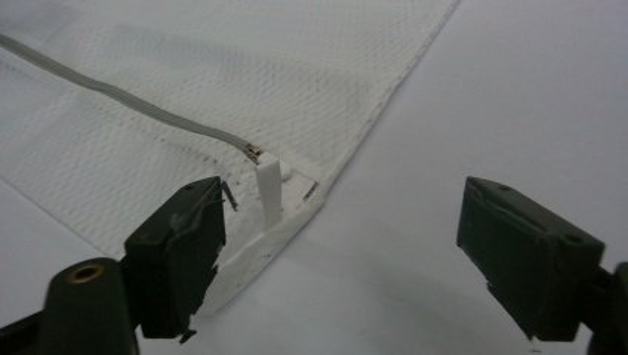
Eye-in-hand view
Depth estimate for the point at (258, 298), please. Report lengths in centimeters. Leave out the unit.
14.9

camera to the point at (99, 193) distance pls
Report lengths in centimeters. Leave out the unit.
19.6

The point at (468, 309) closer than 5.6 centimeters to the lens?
No.

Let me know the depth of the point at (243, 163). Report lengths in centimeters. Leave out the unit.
18.5

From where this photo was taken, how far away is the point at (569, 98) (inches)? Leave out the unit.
7.3

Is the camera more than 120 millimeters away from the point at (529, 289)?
No.

